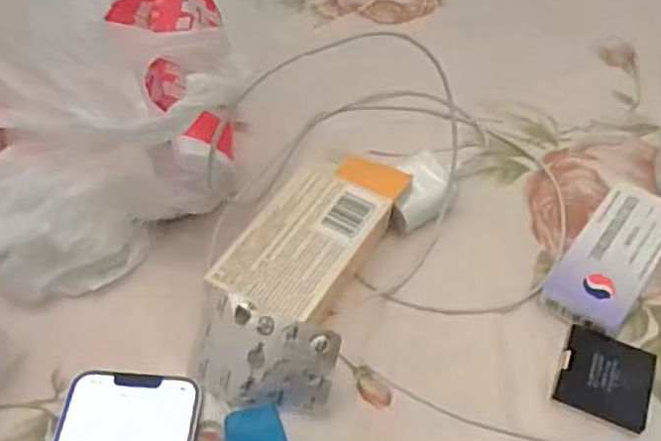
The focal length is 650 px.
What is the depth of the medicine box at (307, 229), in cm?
39.7
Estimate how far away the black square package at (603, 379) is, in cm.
35.4
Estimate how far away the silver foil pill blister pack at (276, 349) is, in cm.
34.6
